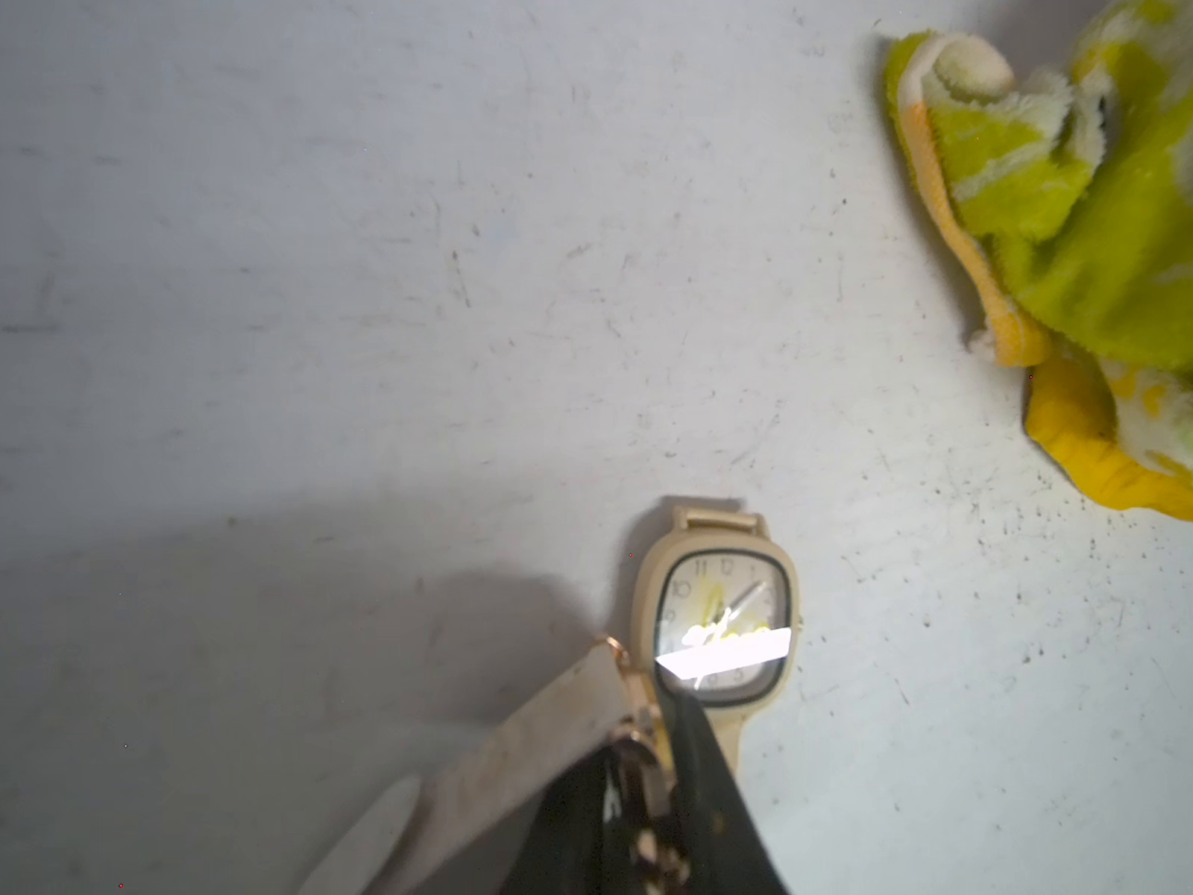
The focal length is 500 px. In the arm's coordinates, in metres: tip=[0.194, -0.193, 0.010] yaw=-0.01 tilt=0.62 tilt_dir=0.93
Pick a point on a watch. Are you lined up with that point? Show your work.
Watch: pixel (719, 628)
Where the gripper would land if it went straight down: (627, 710)
Offset right in the picture ≈ 0.016 m
Offset up in the picture ≈ 0.016 m
Picture right, in the arm's axes = (cos(yaw), sin(yaw)) = (cos(-0.01), sin(-0.01)) = (1.000, -0.010)
Picture up, in the arm's axes = (-sin(yaw), cos(yaw)) = (0.010, 1.000)
Move = offset right × picture right + offset up × picture up = 0.016 × (1.000, -0.010) + 0.016 × (0.010, 1.000) = (0.016, 0.016) m
Goal = tip + move = (0.194, -0.193) + (0.016, 0.016) = (0.210, -0.177) m
Distance to move = √(0.016² + 0.016²) = 0.023 m
Lined up (within 0.02 m)? 0.023 ≥ 0.02, so no
